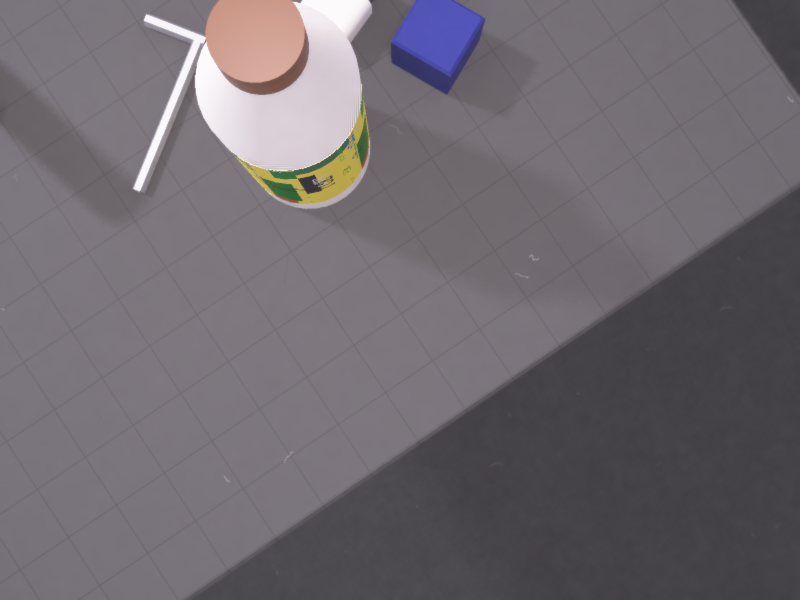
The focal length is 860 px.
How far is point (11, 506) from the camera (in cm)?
40.6
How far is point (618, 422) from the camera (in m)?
1.13
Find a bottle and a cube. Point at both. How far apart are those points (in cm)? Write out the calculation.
Bottle: at (285, 99), depth ≈ 28.0 cm
Cube: at (436, 41), depth ≈ 38.5 cm
Gap in the image plane ≈ 7.4 cm
Depth gap = 38.5 - 28.0 = 10.5 cm
Straight-line distance = sqrt(gap in the image plane^2 + depth gap^2) = sqrt(7.4^2 + 10.5^2) = 12.8 cm
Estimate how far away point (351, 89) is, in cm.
30.2
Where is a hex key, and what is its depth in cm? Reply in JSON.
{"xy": [174, 96], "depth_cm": 41.0}
